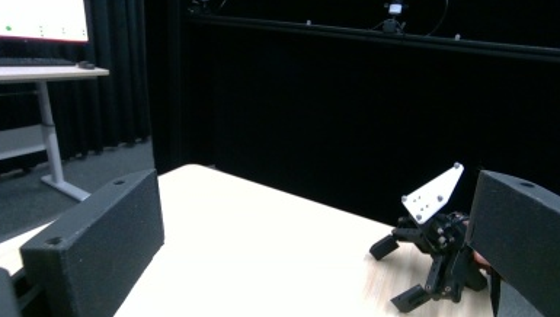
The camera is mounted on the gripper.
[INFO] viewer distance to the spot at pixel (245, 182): 66 cm.
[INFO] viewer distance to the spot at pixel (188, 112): 168 cm.
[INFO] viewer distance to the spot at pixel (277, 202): 59 cm.
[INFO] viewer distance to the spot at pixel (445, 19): 109 cm.
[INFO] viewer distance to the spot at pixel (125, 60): 238 cm.
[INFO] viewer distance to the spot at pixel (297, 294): 39 cm.
